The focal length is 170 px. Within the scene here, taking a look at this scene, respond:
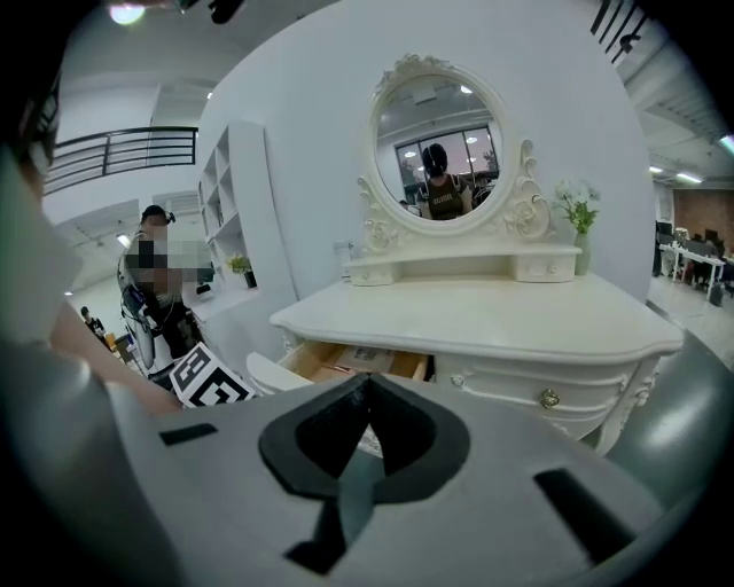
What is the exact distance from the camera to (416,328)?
0.30 m

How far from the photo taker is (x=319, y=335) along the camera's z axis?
358 millimetres

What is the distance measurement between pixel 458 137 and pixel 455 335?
65.1 cm

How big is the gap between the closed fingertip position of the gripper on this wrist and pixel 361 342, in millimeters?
216

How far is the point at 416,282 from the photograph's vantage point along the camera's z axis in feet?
1.86

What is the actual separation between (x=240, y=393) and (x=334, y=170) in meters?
0.88

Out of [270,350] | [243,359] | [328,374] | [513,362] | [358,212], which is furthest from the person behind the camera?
[270,350]

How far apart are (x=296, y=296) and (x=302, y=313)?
0.75 m

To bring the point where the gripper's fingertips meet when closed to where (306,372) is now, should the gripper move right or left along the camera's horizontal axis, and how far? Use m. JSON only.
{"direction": "left", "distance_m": 0.165}

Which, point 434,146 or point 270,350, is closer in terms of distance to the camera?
point 434,146

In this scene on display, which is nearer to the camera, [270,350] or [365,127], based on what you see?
[365,127]

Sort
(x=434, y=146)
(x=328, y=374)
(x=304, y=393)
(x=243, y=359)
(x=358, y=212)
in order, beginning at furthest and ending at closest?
1. (x=243, y=359)
2. (x=358, y=212)
3. (x=434, y=146)
4. (x=328, y=374)
5. (x=304, y=393)

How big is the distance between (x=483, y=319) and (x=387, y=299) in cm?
25.2

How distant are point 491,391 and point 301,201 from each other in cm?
110.7

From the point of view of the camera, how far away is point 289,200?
3.022ft

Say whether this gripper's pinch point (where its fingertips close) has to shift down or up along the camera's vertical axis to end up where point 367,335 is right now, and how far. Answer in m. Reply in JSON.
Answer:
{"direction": "down", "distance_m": 0.034}

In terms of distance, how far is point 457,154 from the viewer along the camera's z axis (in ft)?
1.55

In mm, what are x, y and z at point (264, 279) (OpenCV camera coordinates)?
(-653, -56, 962)

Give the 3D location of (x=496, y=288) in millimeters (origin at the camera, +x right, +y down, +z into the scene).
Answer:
(326, 0, 395)

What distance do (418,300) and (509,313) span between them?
210mm

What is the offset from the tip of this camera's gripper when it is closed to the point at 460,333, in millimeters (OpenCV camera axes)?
(153, 20, 154)

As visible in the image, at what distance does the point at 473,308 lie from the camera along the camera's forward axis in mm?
329

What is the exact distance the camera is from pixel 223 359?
71.6cm

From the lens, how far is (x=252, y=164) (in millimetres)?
837

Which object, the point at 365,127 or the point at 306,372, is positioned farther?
the point at 365,127

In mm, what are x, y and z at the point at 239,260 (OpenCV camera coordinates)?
(-909, -190, 1017)

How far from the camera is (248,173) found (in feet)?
2.70
